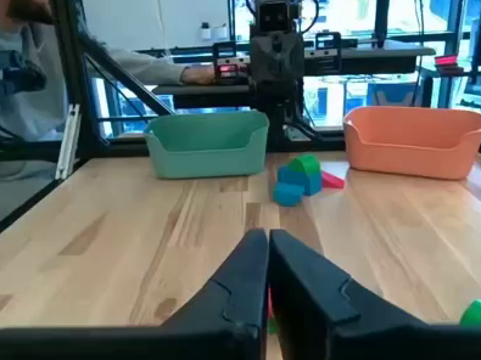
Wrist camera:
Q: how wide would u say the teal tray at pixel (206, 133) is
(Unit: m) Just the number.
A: 0.184
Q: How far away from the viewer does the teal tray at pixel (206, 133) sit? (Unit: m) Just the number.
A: 0.732
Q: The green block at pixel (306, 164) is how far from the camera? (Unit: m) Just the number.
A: 0.554
